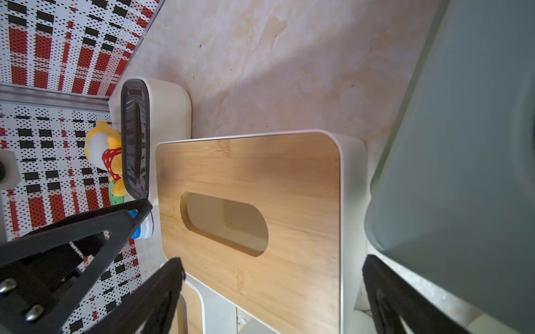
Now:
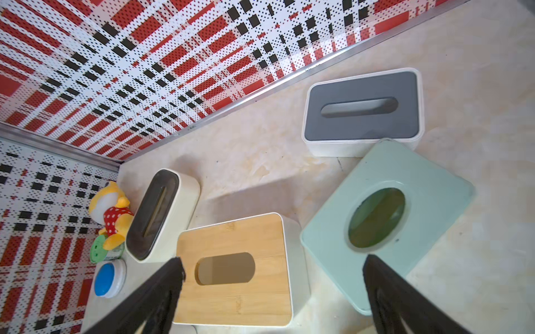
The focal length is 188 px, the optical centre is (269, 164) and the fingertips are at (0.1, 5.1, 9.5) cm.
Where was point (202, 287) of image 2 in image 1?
[192, 233]
